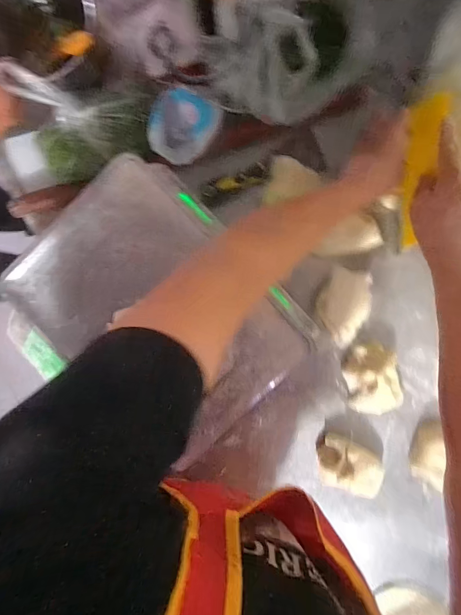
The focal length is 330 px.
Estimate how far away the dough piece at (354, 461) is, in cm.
48.9
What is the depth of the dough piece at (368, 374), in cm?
48.8
